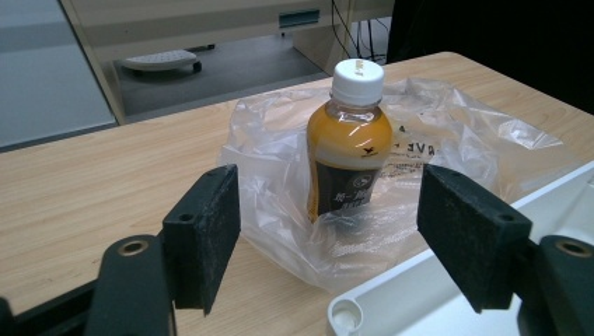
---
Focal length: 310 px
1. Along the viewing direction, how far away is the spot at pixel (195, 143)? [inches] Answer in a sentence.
The camera depth at the spot at pixel (195, 143) is 15.3 inches.
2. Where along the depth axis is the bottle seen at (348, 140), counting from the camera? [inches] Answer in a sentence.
Looking through the camera, the bottle seen at (348, 140) is about 7.4 inches away.
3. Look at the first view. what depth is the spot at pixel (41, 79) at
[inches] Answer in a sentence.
The depth of the spot at pixel (41, 79) is 44.0 inches.
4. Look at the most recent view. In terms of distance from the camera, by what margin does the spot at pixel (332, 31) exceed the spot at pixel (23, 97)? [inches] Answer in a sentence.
The difference in camera distance, the spot at pixel (332, 31) minus the spot at pixel (23, 97), is 20.2 inches.
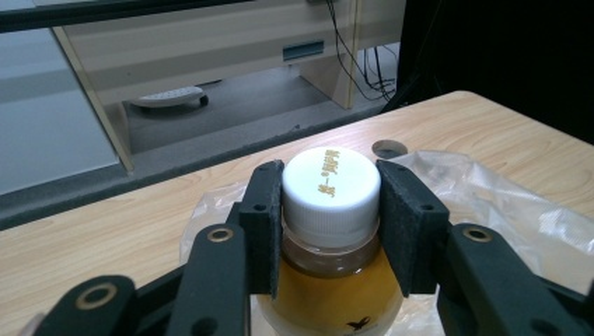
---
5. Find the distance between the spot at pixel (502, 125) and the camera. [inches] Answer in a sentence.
The spot at pixel (502, 125) appears at a camera distance of 18.4 inches.
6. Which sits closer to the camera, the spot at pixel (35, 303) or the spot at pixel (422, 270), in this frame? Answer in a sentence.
Between the spot at pixel (35, 303) and the spot at pixel (422, 270), the lens is nearest to the spot at pixel (422, 270).
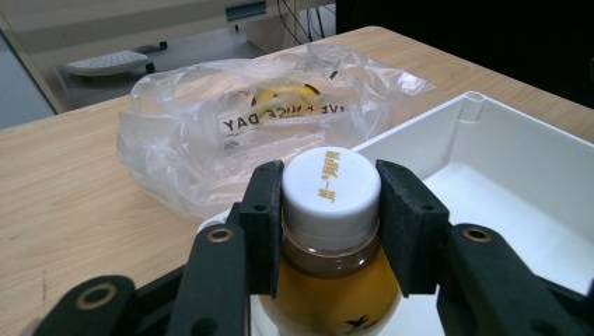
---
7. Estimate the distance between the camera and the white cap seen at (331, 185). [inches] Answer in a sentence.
Seen from the camera, the white cap seen at (331, 185) lies at a depth of 3.5 inches.
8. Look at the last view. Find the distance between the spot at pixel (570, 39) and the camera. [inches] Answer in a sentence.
The distance from the camera to the spot at pixel (570, 39) comes out to 40.4 inches.
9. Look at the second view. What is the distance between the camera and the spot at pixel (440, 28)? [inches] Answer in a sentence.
The distance between the lens and the spot at pixel (440, 28) is 49.5 inches.
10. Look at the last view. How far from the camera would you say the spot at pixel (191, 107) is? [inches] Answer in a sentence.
The spot at pixel (191, 107) appears at a camera distance of 11.5 inches.
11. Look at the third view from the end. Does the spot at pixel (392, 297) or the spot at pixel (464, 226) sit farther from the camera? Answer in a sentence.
Comparing the spot at pixel (392, 297) with the spot at pixel (464, 226), the object at greater depth is the spot at pixel (392, 297).
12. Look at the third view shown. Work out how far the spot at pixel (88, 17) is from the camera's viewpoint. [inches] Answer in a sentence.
The camera is separated from the spot at pixel (88, 17) by 45.0 inches.
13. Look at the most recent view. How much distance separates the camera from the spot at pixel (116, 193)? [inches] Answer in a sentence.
Seen from the camera, the spot at pixel (116, 193) lies at a depth of 12.4 inches.
